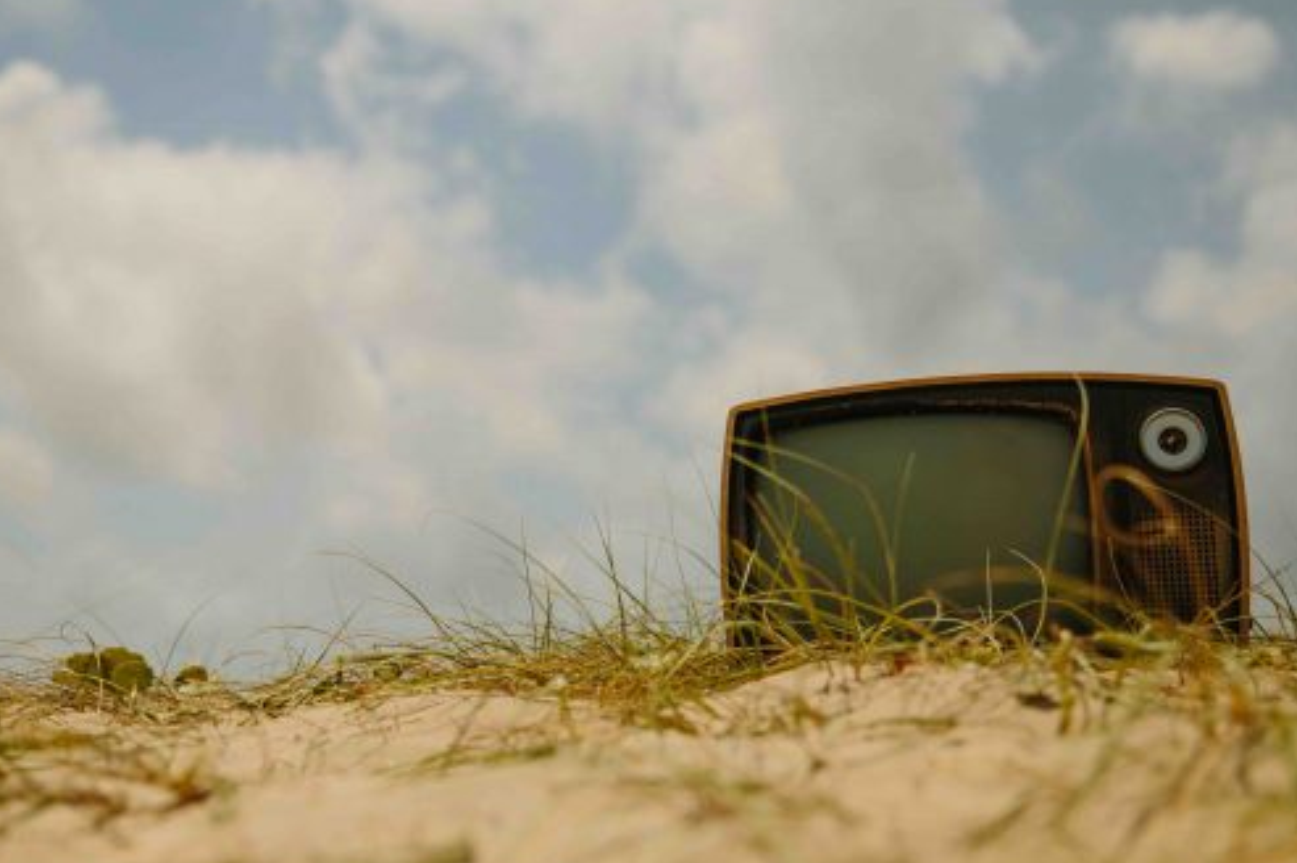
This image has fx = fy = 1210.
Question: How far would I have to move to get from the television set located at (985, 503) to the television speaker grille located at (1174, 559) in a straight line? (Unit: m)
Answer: approx 0.23 m

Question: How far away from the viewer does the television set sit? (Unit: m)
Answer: Maybe 1.55 m.

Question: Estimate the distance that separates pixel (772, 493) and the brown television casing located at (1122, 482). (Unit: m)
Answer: ~0.44 m

